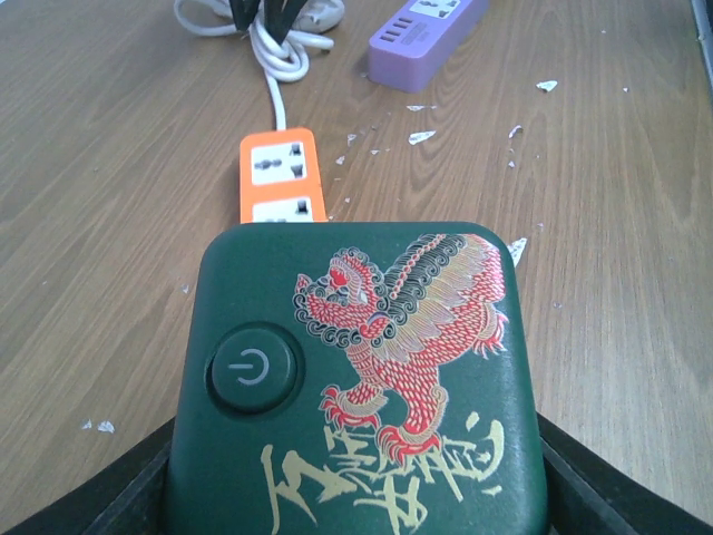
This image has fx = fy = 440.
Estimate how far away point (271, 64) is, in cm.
36.3
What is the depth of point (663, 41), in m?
0.375
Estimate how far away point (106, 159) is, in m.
0.330
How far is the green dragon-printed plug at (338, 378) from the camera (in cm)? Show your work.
True size ≈ 5.4 cm
Edge pixels: (184, 378), (529, 378)
Size in the image = 529 − 184 = 345 px
Depth = focal length × true size / size in the image = 440 × 5.4 / 345 = 6.9 cm
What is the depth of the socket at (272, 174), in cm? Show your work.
True size ≈ 4.9 cm
Edge pixels: (240, 174), (319, 174)
Size in the image = 319 − 240 = 79 px
Depth = focal length × true size / size in the image = 440 × 4.9 / 79 = 27.3 cm
